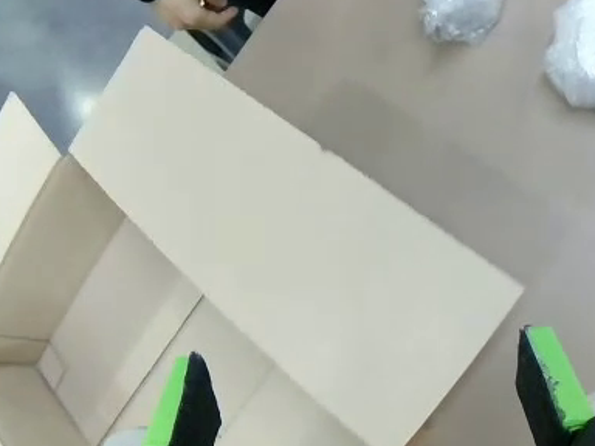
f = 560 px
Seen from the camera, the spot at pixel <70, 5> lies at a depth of 2.17 m.
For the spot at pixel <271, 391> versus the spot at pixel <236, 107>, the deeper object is the spot at pixel <271, 391>.
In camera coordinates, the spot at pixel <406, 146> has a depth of 0.42 m.
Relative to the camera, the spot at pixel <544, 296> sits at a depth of 0.36 m.
